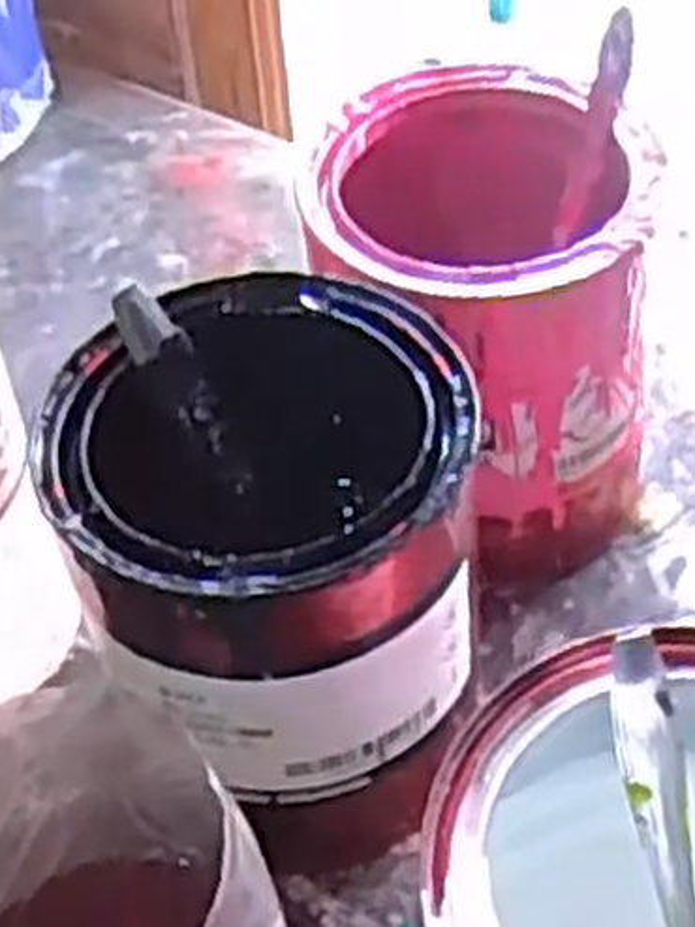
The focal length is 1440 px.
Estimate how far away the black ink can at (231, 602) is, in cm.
40.2
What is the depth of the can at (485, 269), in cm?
47.4
